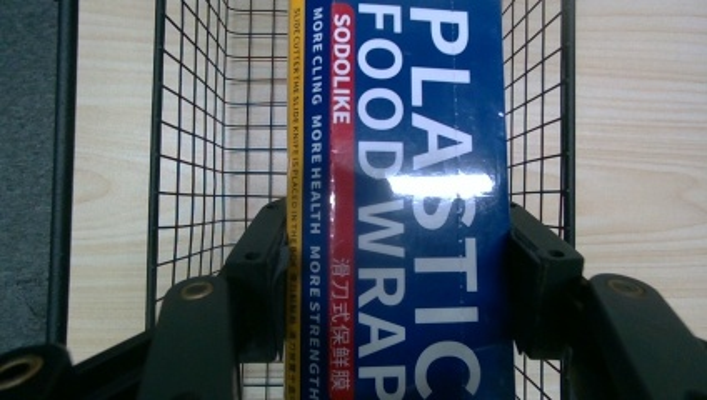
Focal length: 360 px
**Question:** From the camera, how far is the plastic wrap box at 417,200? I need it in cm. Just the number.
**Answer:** 6.8

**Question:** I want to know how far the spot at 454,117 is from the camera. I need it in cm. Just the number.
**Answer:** 7.0

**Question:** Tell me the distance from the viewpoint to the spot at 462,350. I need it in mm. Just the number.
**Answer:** 67

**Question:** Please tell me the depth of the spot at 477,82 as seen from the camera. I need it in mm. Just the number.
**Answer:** 72

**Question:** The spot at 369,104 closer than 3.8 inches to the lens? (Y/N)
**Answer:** Y

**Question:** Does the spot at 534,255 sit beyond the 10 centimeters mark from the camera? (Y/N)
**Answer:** N

